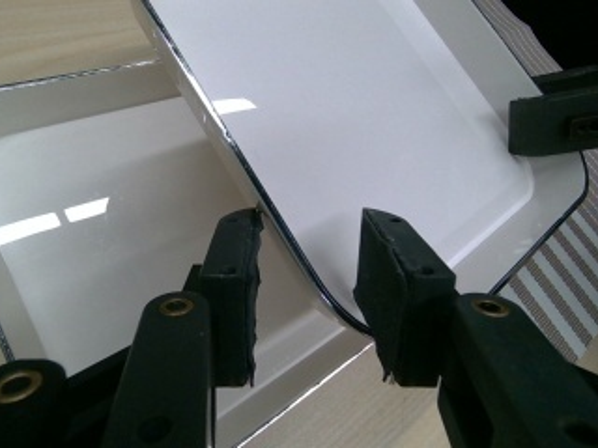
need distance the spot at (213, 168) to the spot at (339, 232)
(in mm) Taking depth into account, the spot at (213, 168) and the spot at (339, 232) are 92 millimetres apart.
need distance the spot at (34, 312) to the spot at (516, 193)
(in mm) Taking depth into account, the spot at (34, 312) and the spot at (516, 193) are 193 millimetres apart.
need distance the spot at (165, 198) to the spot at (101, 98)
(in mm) Taking depth into account, the spot at (165, 198) and the spot at (101, 98) are 51 millimetres apart.
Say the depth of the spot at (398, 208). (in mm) Looking through the camera, the spot at (398, 208) is about 145 millimetres away.
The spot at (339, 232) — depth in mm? The distance from the camera to the spot at (339, 232) comes out to 121 millimetres.
